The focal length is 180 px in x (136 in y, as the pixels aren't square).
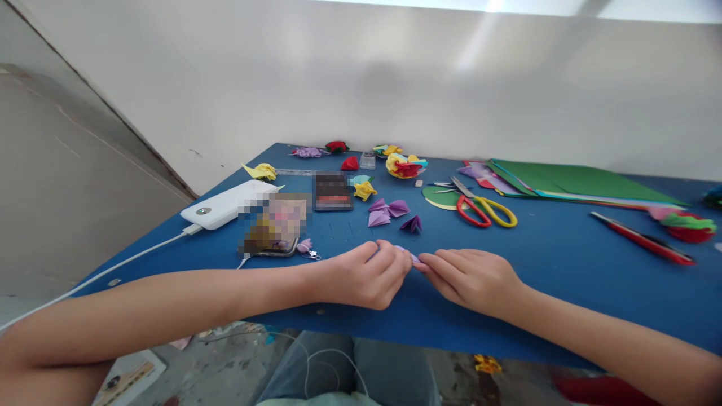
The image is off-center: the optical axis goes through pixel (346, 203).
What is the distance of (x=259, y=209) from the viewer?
31.8cm

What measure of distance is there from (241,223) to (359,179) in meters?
0.252

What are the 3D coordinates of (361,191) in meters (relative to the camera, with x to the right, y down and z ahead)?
(0.031, -0.032, 0.367)

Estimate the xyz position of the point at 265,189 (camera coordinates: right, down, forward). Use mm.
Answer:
(-156, -35, 345)

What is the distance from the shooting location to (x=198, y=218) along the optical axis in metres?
0.278

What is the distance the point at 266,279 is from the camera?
0.172m

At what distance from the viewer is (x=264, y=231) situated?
27.8 centimetres

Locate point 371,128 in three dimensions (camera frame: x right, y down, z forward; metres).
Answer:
(0.084, -0.337, 0.607)

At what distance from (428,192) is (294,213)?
1.016 ft

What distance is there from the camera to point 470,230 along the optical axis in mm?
326

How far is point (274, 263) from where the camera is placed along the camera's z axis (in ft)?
0.795

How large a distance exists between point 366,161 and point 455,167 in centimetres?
27.0

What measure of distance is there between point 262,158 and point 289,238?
15.13 inches

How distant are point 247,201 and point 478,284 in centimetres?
34.2

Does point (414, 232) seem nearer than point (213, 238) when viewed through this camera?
No

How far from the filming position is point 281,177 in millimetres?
438

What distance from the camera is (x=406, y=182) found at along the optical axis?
45.0 centimetres

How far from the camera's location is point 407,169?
16.40 inches

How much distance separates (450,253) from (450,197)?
0.827ft
